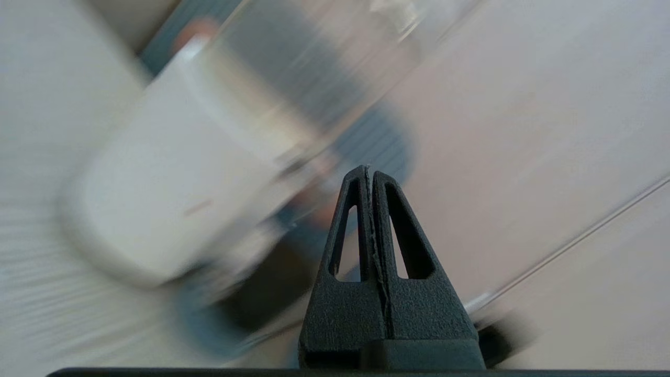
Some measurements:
Please tell me the depth of the surface at (73, 298) as seen from the camera. Round it. 15 inches
Distance from camera to the surface at (42, 129) minus distance to the surface at (21, 270): what is it? Round it. 6 inches
How far from the camera would you say the surface at (111, 125) is? Round it. 25 inches
the surface at (177, 151) vs the surface at (61, 170), which is further away the surface at (61, 170)
What's the z-distance of the surface at (46, 190) from the camera? Round it. 17 inches
how far is the surface at (21, 270) from the surface at (111, 125) in real life
Round it. 14 inches
